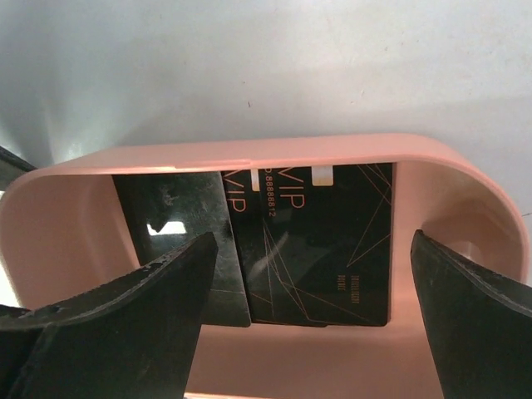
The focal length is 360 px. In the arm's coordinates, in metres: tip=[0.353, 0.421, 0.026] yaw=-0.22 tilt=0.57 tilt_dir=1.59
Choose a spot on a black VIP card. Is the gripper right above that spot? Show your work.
Black VIP card: pixel (311, 226)
Going straight down, the gripper lands at: (314, 232)
Gap right in the image ≈ -0.002 m
Gap up in the image ≈ 0.004 m
Image right, in the arm's axes = (cos(yaw), sin(yaw)) = (cos(-0.22), sin(-0.22)) = (0.976, -0.218)
Image up, in the arm's axes = (-sin(yaw), cos(yaw)) = (0.218, 0.976)
Move = gap right × image right + gap up × image up = -0.002 × (0.976, -0.218) + 0.004 × (0.218, 0.976) = (-0.001, 0.004) m
New position = tip + move = (0.353, 0.421) + (-0.001, 0.004) = (0.352, 0.425) m
Distance to move = √((-0.001)² + 0.004²) = 0.004 m
Lined up (within 0.02 m)? 0.004 < 0.02, so yes
